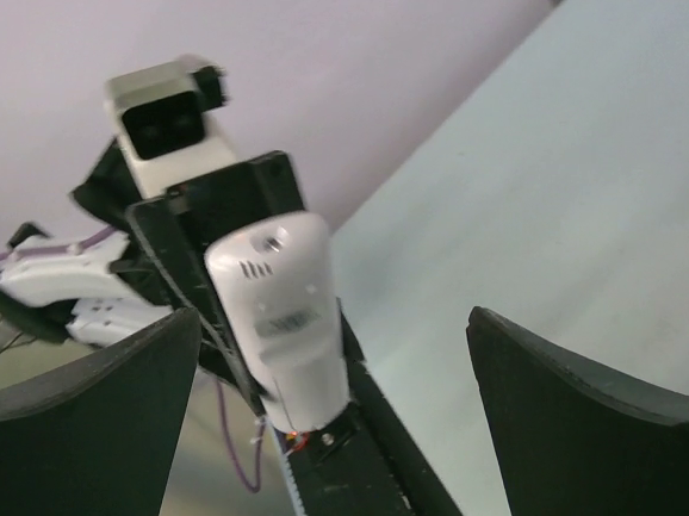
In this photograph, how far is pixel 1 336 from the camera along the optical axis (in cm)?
72.2

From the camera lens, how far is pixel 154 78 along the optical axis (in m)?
0.24

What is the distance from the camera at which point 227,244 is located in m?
0.17

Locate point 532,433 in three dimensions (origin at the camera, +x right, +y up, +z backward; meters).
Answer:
(0.041, -0.038, -0.101)

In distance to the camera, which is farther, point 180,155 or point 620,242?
point 620,242

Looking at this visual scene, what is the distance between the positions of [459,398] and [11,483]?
1.616ft

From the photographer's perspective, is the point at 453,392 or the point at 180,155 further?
the point at 453,392

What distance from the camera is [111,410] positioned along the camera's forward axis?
3.54 inches

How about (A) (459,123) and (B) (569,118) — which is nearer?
(B) (569,118)

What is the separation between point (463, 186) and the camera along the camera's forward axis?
70.1 cm

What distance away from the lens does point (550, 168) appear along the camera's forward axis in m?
0.61

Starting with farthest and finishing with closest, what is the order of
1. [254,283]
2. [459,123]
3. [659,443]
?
[459,123] → [254,283] → [659,443]

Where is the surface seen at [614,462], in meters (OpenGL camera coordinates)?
(0.041, -0.031, -0.071)

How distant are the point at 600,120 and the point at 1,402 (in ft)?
2.25

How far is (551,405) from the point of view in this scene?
3.63 inches

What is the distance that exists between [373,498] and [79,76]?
67.8 centimetres

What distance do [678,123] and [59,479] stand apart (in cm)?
64.8

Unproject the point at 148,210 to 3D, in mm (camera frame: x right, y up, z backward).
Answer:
(-103, 25, -241)

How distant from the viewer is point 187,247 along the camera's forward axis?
24.8 cm

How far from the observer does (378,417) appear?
1.851ft

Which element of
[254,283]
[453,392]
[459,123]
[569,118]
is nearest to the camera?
[254,283]

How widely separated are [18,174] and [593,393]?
81.0cm

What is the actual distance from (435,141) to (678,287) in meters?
0.47
